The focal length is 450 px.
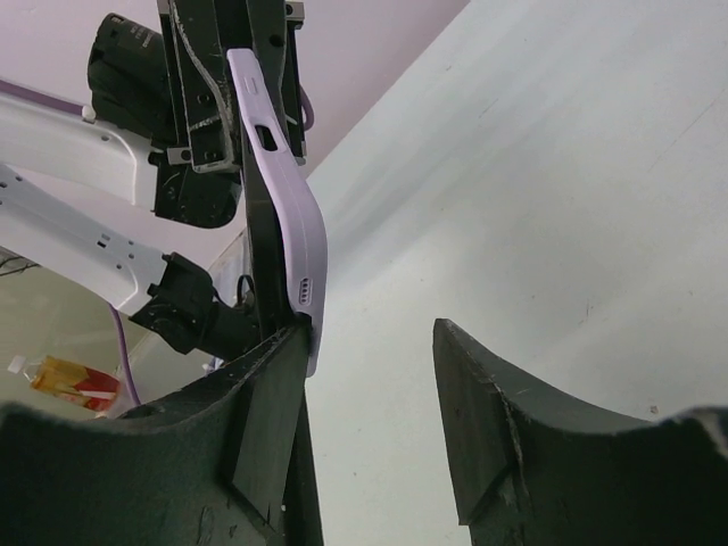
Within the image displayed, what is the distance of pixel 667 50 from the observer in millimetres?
326

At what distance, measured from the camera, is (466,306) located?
34.4 cm

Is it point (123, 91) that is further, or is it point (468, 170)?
point (468, 170)

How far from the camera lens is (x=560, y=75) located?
400 millimetres

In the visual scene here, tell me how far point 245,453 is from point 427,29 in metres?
0.716

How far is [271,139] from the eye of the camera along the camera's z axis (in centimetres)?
15.4

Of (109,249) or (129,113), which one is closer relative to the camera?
(129,113)

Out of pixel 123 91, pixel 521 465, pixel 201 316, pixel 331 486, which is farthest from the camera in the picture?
pixel 201 316

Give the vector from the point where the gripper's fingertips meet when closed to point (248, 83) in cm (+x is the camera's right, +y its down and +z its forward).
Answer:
(-4.5, -9.0, 1.9)

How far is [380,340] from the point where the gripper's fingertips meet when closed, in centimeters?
25.2

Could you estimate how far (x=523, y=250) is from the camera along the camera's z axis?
33.1 centimetres

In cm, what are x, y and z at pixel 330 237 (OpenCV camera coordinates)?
(-4.9, -4.9, 56.5)

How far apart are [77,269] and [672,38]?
21.62 inches

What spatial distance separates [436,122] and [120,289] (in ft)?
1.279

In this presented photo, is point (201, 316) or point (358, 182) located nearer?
point (201, 316)

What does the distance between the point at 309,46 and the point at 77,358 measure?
75.8 centimetres

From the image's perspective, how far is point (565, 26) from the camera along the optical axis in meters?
0.429

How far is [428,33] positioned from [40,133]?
1.782ft

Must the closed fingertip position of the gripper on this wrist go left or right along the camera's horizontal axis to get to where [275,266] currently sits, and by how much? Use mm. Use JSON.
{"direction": "left", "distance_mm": 30}

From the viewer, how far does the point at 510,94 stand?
440 millimetres

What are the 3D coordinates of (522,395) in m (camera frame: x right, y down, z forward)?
(0.029, 0.022, 0.083)

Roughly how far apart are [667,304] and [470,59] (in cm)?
40.5

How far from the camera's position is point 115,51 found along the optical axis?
29.0 centimetres

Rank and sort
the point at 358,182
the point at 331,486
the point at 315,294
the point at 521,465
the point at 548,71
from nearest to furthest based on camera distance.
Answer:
the point at 521,465 → the point at 315,294 → the point at 331,486 → the point at 548,71 → the point at 358,182

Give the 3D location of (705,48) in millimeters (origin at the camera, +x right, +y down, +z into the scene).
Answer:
(232, -157, 304)

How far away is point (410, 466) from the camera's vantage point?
0.309 m

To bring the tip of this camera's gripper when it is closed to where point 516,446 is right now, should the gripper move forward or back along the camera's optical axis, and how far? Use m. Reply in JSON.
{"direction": "back", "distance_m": 0.084}
